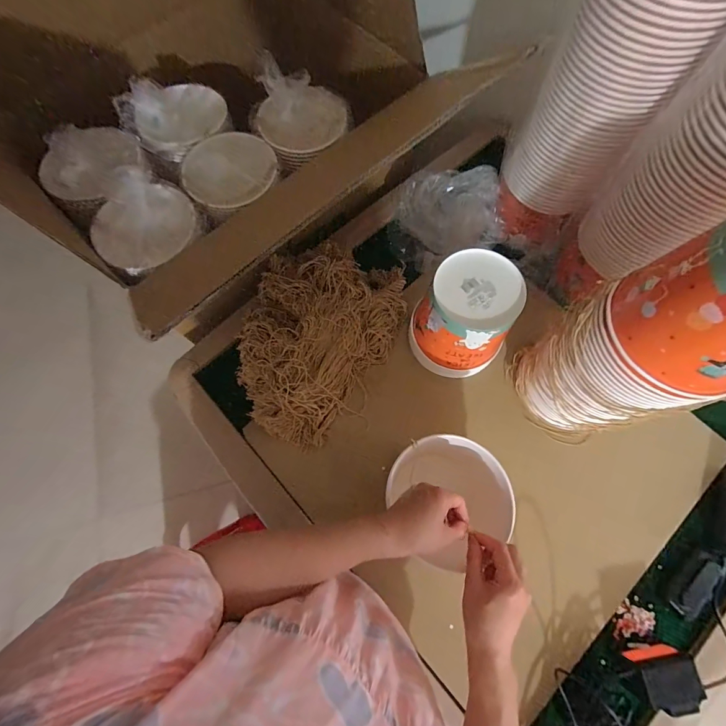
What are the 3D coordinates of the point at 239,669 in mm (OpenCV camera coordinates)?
(-80, 200, 233)

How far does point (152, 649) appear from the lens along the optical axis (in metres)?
0.21

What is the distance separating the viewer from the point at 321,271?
644 mm

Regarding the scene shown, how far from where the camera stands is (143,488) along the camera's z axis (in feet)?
5.13

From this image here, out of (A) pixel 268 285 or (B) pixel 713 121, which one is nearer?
(B) pixel 713 121

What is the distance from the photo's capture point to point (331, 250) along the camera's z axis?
67.7 centimetres

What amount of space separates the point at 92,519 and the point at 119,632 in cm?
157.6

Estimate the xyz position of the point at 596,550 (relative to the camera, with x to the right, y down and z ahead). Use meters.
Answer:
(0.362, 0.290, 0.555)

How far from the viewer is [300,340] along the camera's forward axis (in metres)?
0.59

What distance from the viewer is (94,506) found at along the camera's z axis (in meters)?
1.41

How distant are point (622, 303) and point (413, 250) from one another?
398 millimetres

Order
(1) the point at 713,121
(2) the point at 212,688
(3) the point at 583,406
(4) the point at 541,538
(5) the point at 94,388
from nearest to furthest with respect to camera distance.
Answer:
(2) the point at 212,688 < (1) the point at 713,121 < (3) the point at 583,406 < (4) the point at 541,538 < (5) the point at 94,388

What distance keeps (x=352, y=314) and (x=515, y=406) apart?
12.56 inches

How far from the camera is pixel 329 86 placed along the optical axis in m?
0.61

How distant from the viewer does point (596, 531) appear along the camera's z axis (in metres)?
0.56

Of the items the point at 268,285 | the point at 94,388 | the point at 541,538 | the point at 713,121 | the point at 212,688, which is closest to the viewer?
the point at 212,688

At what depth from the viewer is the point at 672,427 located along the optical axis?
62.3 cm

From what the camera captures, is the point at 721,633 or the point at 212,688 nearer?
the point at 212,688

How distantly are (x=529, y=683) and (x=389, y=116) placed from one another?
3.111 feet

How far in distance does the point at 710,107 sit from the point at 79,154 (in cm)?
87.9

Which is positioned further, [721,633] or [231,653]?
[721,633]

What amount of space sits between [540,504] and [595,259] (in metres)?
0.40

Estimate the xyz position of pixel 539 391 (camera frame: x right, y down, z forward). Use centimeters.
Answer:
(27.9, 4.5, 56.7)
